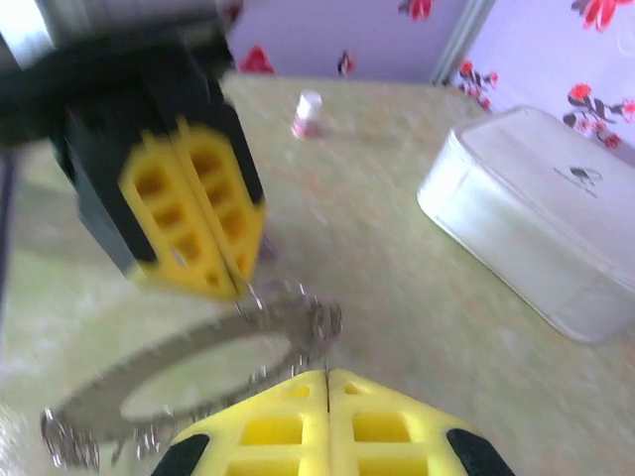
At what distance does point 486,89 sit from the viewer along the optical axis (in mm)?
746

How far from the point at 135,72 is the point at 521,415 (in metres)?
0.356

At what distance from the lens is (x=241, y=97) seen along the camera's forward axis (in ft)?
1.747

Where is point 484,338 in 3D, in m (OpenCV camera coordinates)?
(0.153, 0.093, 0.359)

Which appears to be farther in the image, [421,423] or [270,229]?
[270,229]

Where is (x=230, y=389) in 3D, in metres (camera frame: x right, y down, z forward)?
(-0.063, 0.106, 0.272)

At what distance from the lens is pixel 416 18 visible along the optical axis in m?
0.712

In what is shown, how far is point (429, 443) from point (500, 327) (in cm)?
35.4

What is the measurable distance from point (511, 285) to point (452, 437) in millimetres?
389

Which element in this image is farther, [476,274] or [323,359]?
[476,274]

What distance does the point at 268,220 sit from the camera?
390 millimetres

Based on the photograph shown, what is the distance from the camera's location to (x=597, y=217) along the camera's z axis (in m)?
0.376

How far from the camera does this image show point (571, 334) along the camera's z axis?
1.245 feet

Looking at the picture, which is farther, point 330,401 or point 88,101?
point 88,101

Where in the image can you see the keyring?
[179, 369]

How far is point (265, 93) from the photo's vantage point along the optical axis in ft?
1.822

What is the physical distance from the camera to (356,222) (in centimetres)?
42.1

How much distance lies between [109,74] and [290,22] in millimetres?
614
